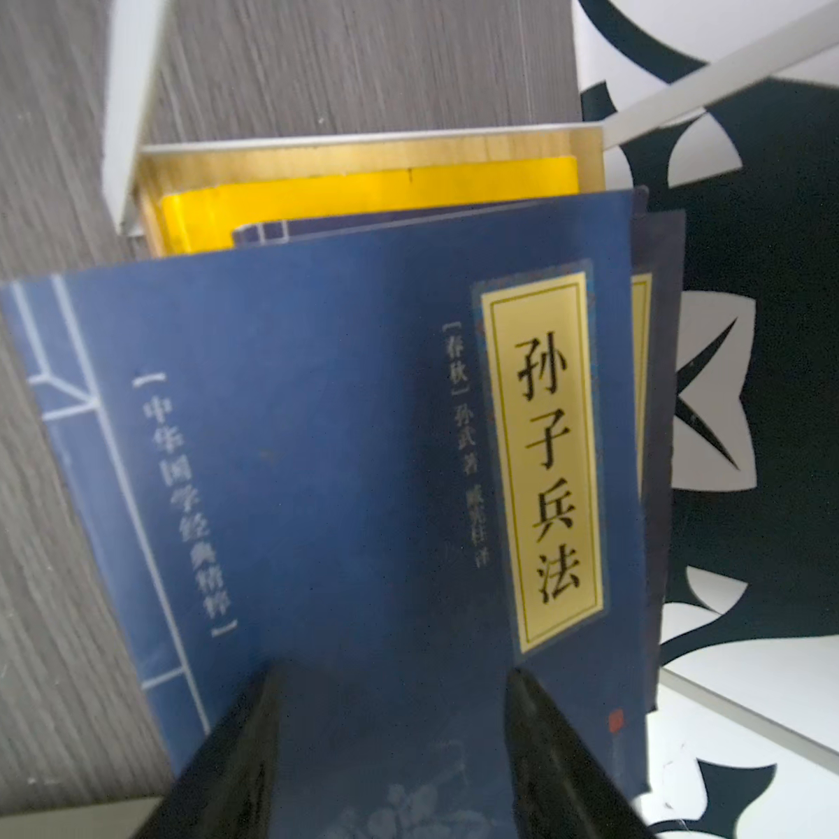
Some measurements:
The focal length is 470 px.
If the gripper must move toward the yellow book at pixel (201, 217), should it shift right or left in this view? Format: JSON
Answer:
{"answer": "left"}
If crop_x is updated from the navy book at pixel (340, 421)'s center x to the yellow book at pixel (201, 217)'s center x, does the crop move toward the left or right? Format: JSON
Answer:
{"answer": "left"}
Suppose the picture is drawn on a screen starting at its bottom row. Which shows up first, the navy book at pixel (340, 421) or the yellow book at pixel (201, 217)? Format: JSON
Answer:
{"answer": "the navy book"}
